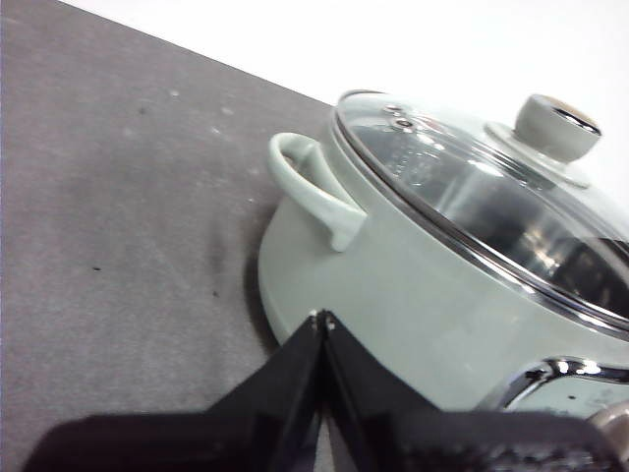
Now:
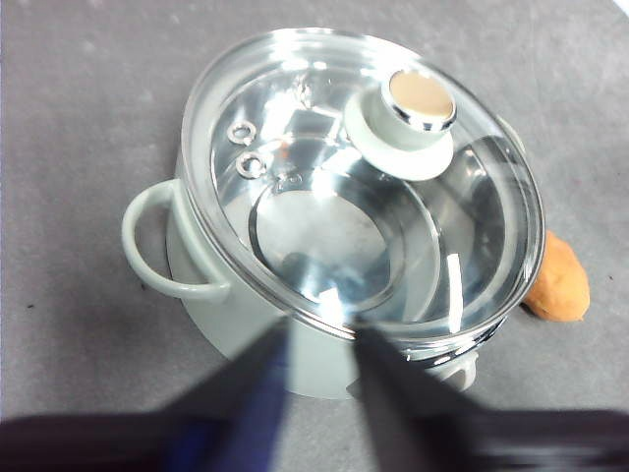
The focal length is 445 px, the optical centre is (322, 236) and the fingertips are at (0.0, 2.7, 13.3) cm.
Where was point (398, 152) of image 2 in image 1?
[545, 157]
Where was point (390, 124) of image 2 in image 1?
[546, 121]
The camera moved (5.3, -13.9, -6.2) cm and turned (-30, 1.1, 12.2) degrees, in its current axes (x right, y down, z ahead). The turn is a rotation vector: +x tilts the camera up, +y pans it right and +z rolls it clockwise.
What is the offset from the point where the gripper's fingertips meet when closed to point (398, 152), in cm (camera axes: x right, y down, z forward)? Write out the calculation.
Match in image 1: (545, 157)
Lens distortion: small
Without the rotation = (545, 157) rotated by (30, -1.1, -12.2) degrees = (546, -202)
Shift in y = -202 - 152 = -354 px
Pixels from centre = -202 - 236 = -438 px
Depth = (focal length * move down - pixels from centre * move ahead) / shift = (445 * (-13.9) - (-438) * (-6.2)) / (-354) = (-6185.5 - 2715.6) / (-354) = -8901.1 / (-354) = 25.1 cm
Right of the camera = (x - centre x) * depth / focal length = (398 - 322) * 25.1 / 445 = 4.3 cm
Down from the camera = (y - centre y) * depth / focal length = (152 - 236) * 25.1 / 445 = -4.7 cm
Offset = (right, down, depth) - fingertips = (4.3, -4.7, 25.1) - (0.0, 2.7, 13.3) = (4.3, -7.4, 11.8) cm
Is that point where the fingertips would close? no
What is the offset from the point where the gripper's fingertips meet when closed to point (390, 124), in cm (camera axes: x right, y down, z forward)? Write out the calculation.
Match in image 1: (546, 121)
Lens distortion: small
Without the rotation = (546, 121) rotated by (30, -1.1, -12.2) degrees = (550, -269)
Shift in y = -269 - 124 = -393 px
Pixels from centre = -269 - 236 = -505 px
Depth = (focal length * move down - pixels from centre * move ahead) / shift = (445 * (-13.9) - (-505) * (-6.2)) / (-393) = (-6185.5 - 3131) / (-393) = -9316.5 / (-393) = 23.7 cm
Right of the camera = (x - centre x) * depth / focal length = (390 - 322) * 23.7 / 445 = 3.6 cm
Down from the camera = (y - centre y) * depth / focal length = (124 - 236) * 23.7 / 445 = -6.0 cm
Offset = (right, down, depth) - fingertips = (3.6, -6.0, 23.7) - (0.0, 2.7, 13.3) = (3.6, -8.7, 10.4) cm
Is that point where the fingertips would close? no
